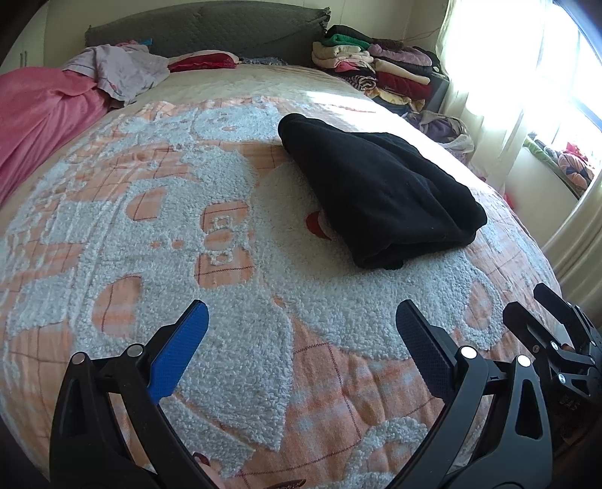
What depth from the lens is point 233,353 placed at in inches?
5.06

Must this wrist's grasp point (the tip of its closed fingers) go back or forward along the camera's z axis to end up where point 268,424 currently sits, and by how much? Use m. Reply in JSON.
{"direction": "back", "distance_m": 0.026}

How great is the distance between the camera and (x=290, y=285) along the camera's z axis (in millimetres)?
172

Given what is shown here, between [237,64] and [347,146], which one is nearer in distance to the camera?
[347,146]

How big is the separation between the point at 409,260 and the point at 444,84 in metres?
1.967

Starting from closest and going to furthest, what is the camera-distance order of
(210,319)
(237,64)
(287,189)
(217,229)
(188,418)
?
(188,418) → (210,319) → (217,229) → (287,189) → (237,64)

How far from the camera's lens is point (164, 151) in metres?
0.287

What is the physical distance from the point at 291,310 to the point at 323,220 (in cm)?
11.0

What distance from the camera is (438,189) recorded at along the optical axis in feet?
0.767

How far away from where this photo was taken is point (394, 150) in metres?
0.284

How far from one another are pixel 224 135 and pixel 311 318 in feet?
1.071

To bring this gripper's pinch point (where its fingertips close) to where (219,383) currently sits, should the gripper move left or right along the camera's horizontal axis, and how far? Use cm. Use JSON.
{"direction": "left", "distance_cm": 4.9}

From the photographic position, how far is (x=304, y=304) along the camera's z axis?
0.162 metres

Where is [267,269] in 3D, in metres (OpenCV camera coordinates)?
(-0.026, 0.023, 0.180)

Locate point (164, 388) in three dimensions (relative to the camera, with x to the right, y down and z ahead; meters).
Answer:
(-0.048, 0.052, 0.059)

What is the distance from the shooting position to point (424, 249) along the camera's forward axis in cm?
21.1

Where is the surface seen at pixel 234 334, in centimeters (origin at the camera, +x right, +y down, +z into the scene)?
(-4.3, 6.1, 13.7)

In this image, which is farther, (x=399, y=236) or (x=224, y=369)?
(x=399, y=236)

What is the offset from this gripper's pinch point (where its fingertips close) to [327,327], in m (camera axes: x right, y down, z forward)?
(0.019, 0.026, 0.021)

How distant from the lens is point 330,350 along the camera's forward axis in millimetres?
141

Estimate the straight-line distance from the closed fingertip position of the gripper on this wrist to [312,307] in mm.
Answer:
34

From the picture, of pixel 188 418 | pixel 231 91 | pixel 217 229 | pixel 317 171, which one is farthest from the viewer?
pixel 231 91

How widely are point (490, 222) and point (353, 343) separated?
35.8cm

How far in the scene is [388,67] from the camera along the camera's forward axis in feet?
4.127

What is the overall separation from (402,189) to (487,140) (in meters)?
1.624

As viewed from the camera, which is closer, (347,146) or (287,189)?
(347,146)

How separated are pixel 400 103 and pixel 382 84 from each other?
196 mm
